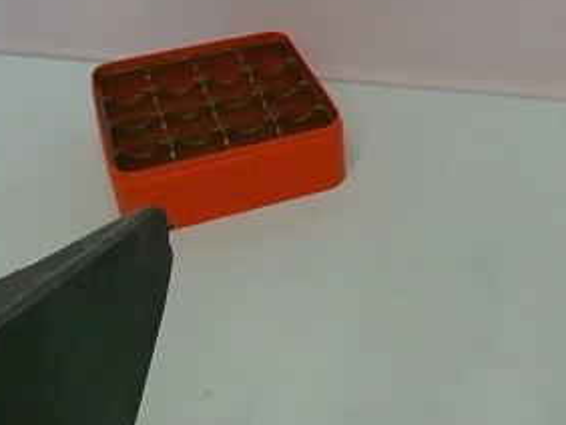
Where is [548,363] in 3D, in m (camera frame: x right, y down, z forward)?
(0.167, 0.096, 0.486)

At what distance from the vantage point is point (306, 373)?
0.506 m

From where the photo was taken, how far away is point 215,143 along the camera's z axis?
2.035 feet

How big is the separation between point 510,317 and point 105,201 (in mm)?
332

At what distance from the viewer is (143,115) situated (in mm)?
659

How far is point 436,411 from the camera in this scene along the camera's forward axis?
0.473m

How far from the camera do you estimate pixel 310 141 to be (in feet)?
1.990

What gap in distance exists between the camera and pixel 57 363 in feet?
0.360

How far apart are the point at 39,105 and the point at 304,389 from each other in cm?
42.7

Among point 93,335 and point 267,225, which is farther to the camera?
point 267,225

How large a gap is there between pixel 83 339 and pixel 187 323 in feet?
1.430

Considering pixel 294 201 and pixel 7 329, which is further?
pixel 294 201

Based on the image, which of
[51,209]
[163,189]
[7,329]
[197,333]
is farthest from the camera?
[51,209]

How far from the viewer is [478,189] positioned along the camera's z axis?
24.54 inches

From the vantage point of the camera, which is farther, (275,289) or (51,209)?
(51,209)

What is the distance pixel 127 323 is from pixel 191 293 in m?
0.438

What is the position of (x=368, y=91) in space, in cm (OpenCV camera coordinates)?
(8.2, -11.7, 74.8)

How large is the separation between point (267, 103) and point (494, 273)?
236 millimetres

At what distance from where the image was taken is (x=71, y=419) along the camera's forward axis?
0.115 m

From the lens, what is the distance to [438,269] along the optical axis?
55.9 centimetres

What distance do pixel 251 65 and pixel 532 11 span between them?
261 mm

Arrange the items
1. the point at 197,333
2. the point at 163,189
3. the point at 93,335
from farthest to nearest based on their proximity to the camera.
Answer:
the point at 163,189 → the point at 197,333 → the point at 93,335

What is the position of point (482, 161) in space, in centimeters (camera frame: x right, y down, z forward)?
(16.9, -4.3, 64.8)
